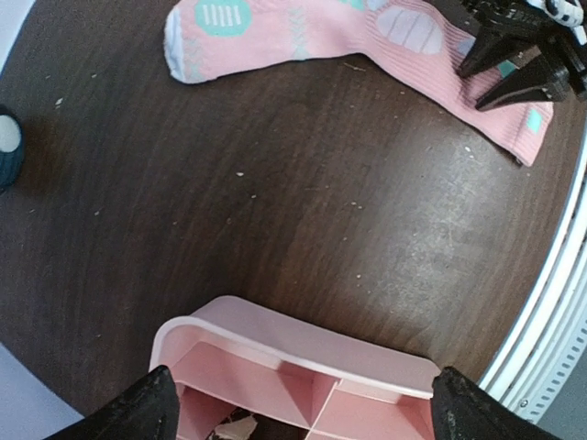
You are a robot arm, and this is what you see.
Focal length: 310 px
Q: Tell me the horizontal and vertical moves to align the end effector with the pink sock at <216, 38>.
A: 7.5 cm to the left / 14.3 cm up
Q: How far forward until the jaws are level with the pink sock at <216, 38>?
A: about 20.5 cm
